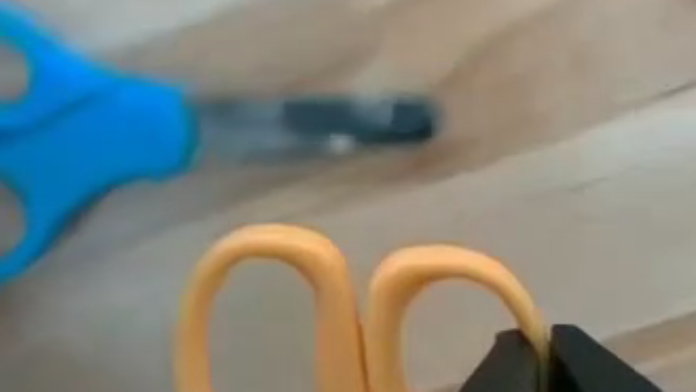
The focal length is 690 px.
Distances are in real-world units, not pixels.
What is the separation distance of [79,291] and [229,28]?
0.204ft

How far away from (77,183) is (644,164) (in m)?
0.107

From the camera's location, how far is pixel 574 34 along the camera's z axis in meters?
0.123

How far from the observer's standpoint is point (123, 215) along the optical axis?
0.476 ft

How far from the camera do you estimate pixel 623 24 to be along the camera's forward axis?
12.1cm

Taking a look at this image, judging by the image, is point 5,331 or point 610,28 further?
point 5,331

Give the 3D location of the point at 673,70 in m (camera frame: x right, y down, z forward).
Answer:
(0.060, -0.024, 0.121)

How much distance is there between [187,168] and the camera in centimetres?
13.6

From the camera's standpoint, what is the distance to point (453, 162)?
131 millimetres

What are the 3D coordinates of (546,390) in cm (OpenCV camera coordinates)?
(2.6, 2.5, 8.5)

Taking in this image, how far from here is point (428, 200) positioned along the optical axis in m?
0.134

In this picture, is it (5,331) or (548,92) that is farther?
(5,331)

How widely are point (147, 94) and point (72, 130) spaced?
0.051ft

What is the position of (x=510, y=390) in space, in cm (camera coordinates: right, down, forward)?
(1.9, 2.3, 7.7)

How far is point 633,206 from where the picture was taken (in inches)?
4.99

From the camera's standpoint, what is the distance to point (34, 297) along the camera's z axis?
0.498 ft

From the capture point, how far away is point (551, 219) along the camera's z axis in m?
0.130

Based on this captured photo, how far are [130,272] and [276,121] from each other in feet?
0.144

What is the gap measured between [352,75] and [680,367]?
0.089 m

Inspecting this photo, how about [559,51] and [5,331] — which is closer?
[559,51]

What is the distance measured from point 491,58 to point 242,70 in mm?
47
